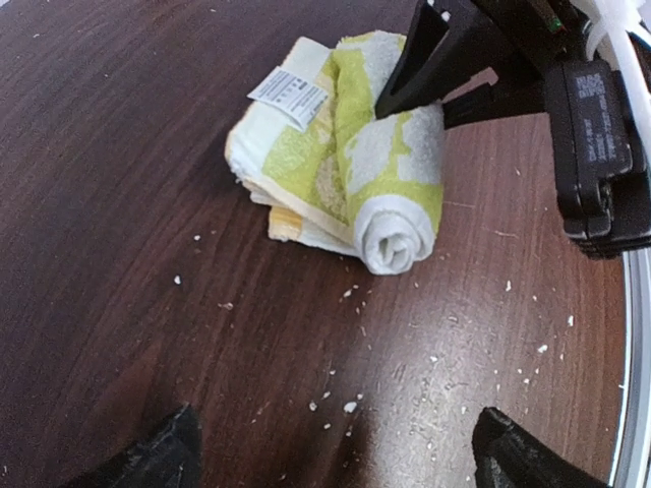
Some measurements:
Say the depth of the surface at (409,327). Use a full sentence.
The camera sees the surface at (409,327) at a depth of 15.1 centimetres.
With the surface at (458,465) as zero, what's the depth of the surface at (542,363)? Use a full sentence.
The distance from the camera to the surface at (542,363) minus the distance to the surface at (458,465) comes out to 2.8 centimetres.
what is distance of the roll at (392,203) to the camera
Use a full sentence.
Judging by eye, the roll at (392,203) is 11.6 centimetres from the camera.
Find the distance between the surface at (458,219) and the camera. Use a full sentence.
In this image, the depth of the surface at (458,219) is roughly 18.1 centimetres.
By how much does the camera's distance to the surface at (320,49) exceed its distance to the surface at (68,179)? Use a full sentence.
Relative to the camera, the surface at (320,49) is deeper than the surface at (68,179) by 3.3 centimetres.
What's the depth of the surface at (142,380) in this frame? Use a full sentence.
Relative to the camera, the surface at (142,380) sits at a depth of 11.8 centimetres.
